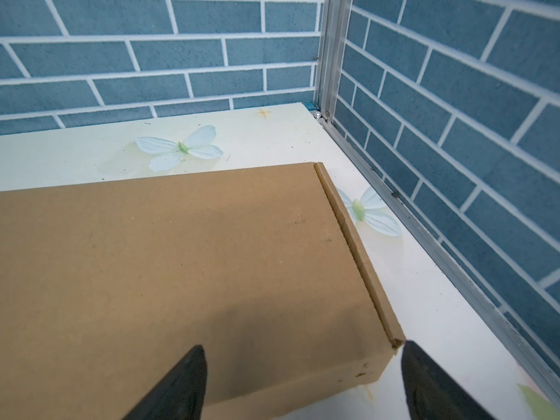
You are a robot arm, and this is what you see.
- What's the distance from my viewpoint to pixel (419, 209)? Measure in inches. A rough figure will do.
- Roughly 13 in from the viewpoint.
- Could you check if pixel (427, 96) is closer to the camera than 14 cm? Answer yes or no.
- No.
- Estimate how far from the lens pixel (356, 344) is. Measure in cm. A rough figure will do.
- About 13 cm.
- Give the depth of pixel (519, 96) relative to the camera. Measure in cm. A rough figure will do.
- Roughly 19 cm.
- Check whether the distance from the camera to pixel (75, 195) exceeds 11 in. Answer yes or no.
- No.
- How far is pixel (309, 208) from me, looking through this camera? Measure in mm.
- The camera is 192 mm from pixel (309, 208).
